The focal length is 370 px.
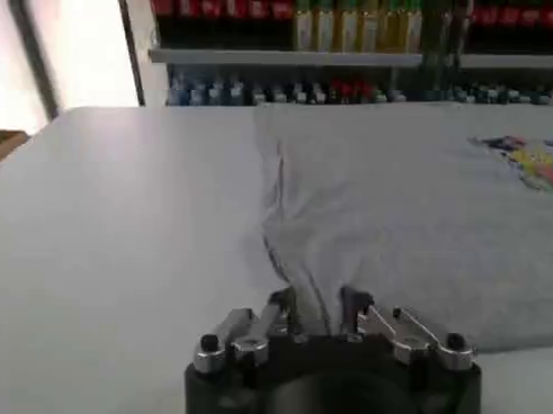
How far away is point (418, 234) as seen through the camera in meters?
0.296

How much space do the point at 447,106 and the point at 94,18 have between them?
1703 mm

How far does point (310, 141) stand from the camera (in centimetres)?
44.7

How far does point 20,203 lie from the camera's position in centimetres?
33.5

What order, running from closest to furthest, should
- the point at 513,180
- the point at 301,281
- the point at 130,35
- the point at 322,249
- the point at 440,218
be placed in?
the point at 301,281 < the point at 322,249 < the point at 440,218 < the point at 513,180 < the point at 130,35

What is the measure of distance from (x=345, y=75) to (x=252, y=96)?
367mm

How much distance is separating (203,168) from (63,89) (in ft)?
5.968

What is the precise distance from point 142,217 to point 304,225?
0.135m

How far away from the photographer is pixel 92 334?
0.217 metres

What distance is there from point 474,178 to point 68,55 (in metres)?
1.940

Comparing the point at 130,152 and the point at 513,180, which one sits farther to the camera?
the point at 130,152

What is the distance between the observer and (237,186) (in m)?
0.359

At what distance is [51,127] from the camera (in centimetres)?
47.7

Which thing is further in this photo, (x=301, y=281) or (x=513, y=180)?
(x=513, y=180)

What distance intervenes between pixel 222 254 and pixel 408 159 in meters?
0.248

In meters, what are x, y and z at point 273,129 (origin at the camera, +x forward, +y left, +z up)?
(0.477, 0.003, 0.098)

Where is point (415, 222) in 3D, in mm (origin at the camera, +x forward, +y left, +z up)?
(311, -119, -13)

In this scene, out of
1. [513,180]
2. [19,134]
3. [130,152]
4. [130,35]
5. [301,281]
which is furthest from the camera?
[19,134]

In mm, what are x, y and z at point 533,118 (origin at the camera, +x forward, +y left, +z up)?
(524, -379, 130)

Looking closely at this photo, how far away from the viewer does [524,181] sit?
36.9 cm

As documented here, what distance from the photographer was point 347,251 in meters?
0.277

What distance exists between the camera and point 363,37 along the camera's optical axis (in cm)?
120.3

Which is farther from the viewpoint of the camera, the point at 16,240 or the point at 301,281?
the point at 16,240
